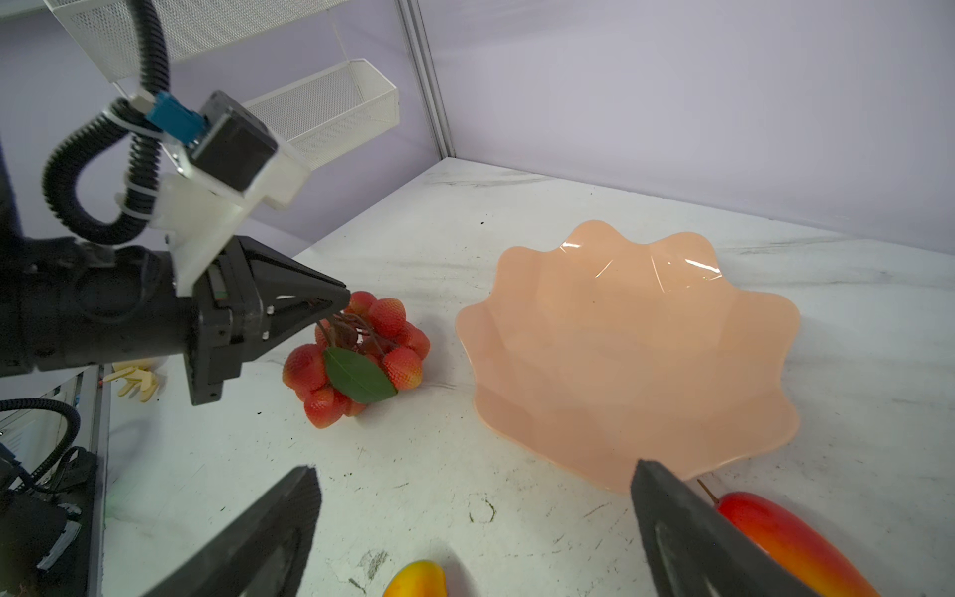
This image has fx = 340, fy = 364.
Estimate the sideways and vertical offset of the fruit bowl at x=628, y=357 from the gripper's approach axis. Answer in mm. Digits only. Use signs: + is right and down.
[148, 105]
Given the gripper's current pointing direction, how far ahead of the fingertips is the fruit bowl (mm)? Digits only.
186
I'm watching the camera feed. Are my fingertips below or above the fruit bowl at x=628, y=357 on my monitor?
below
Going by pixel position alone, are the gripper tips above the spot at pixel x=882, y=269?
no
